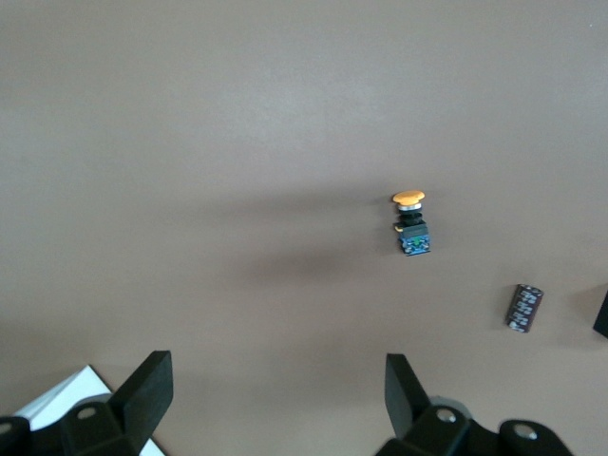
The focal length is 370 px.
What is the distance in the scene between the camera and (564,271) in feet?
1.679

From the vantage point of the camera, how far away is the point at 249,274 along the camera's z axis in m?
0.512

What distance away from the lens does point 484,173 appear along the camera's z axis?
1.583ft

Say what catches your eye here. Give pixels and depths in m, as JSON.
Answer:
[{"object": "table", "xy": [275, 381], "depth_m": 0.547}, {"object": "dark cylinder", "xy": [522, 307], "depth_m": 0.501}]

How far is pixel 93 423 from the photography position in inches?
4.13

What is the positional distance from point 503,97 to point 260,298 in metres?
0.416

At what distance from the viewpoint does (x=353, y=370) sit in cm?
54.4

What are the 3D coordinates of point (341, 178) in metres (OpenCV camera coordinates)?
(0.046, -0.067, 0.484)

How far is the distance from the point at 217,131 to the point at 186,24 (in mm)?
131

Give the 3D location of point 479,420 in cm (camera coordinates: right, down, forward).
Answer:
(26.8, 29.6, 56.4)

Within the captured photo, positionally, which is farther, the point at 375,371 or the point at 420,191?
the point at 375,371

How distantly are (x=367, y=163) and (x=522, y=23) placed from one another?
0.251 meters

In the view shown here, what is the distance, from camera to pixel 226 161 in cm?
47.9

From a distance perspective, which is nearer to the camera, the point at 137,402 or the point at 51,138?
the point at 137,402

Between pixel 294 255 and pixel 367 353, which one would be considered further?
pixel 367 353

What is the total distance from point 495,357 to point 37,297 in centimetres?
67.0

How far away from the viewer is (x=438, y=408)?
0.356 feet

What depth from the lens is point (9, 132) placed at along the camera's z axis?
0.470 meters
